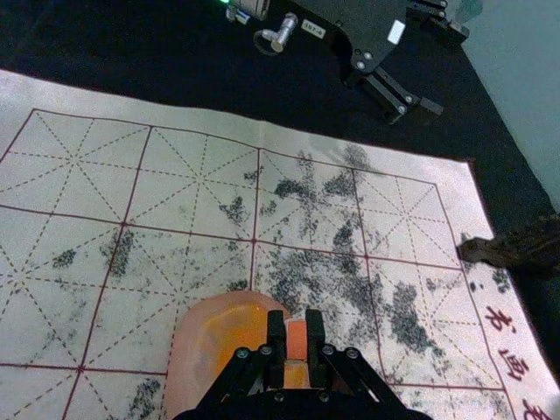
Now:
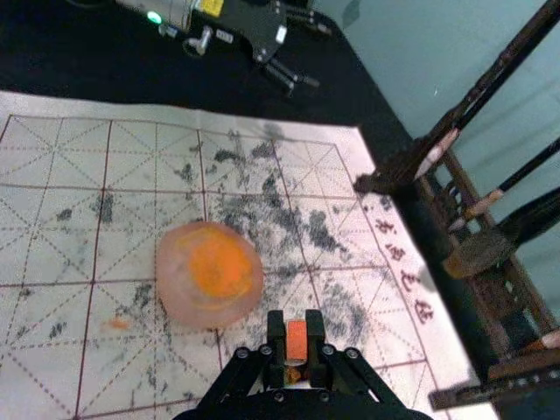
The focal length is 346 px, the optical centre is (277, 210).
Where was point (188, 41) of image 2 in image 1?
[261, 33]
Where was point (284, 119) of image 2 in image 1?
[372, 142]
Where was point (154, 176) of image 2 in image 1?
[192, 210]
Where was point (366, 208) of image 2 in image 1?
[473, 287]
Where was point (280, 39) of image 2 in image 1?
[393, 39]
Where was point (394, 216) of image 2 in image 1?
[512, 303]
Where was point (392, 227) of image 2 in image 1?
[509, 321]
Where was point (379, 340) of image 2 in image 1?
out of view
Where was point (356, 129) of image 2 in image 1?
[466, 165]
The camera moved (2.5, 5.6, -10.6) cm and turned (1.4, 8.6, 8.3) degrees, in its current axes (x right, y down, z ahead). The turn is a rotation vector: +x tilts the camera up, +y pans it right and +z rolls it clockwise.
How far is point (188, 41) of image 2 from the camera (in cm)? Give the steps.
In image 1: (261, 33)
Lens distortion: small
Without the rotation = (261, 33) rotated by (-1.4, -8.6, -8.3) degrees = (184, 47)
Shift in y = 47 - 41 = 6 px, too small to triangulate
Depth: about 35.0 cm
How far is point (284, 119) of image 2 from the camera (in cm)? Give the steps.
In image 1: (372, 142)
Lens distortion: small
Without the rotation = (372, 142) rotated by (-1.4, -8.6, -8.3) degrees = (308, 144)
Shift in y = 144 - 119 = 25 px
Pixels from centre = 144 - 210 = -66 px
Depth = (focal length * move down - pixels from centre * move ahead) / shift = (346 * 5.6 - (-66) * (-10.6)) / 25 = (1937.6 - 699.6) / 25 = 1238 / 25 = 49.5 cm
